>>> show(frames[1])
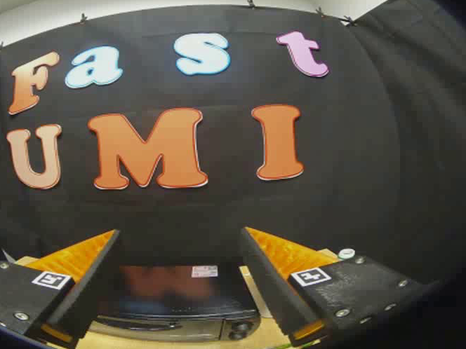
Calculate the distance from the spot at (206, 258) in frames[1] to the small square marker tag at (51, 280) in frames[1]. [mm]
783 mm
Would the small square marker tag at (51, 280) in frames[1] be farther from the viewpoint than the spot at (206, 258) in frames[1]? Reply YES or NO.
NO
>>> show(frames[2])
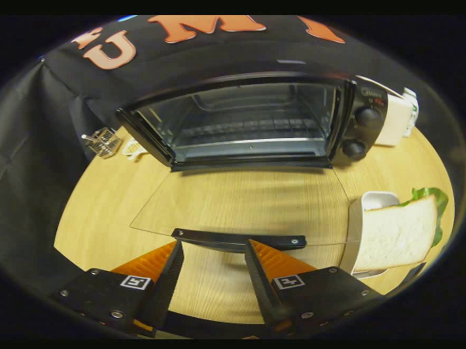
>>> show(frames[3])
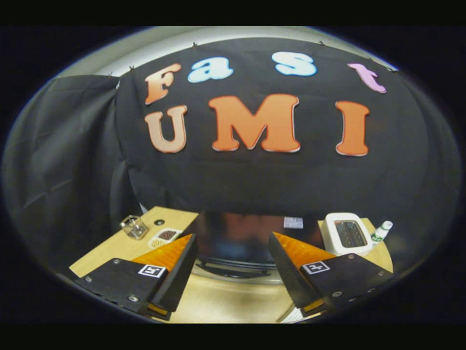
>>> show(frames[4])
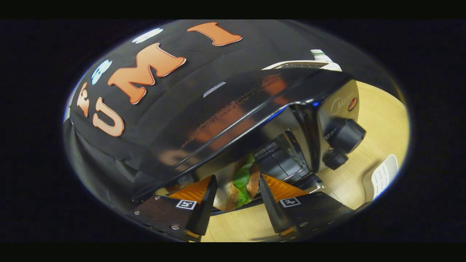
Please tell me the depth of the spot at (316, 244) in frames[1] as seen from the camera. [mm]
858 mm
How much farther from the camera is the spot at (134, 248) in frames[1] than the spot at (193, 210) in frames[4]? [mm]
680 mm
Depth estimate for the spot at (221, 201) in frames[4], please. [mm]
134 mm
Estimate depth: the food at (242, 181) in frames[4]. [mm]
138 mm
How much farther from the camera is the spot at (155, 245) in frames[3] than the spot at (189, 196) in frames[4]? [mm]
535 mm
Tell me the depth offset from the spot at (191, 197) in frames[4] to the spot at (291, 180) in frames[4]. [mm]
85 mm
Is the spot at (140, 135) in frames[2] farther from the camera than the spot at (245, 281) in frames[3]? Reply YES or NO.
NO
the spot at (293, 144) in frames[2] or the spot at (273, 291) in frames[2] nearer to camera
The spot at (273, 291) in frames[2]
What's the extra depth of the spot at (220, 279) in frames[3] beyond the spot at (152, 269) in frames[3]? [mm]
324 mm
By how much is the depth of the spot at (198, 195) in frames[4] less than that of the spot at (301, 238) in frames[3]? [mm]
326 mm
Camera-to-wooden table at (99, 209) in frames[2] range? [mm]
381 mm
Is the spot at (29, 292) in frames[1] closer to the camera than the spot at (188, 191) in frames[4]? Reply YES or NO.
YES
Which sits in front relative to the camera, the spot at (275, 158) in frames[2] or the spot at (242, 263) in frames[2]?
The spot at (242, 263) in frames[2]
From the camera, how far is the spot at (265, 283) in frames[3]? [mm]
365 mm
